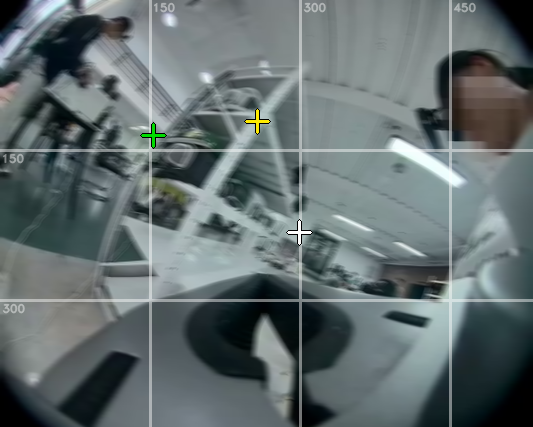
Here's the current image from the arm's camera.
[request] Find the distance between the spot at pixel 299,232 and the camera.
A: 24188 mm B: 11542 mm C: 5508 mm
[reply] C: 5508 mm
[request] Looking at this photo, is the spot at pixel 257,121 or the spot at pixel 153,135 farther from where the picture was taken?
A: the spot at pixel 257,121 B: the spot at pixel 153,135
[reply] B: the spot at pixel 153,135
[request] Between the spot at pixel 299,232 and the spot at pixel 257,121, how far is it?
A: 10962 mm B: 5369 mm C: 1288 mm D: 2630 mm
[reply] B: 5369 mm
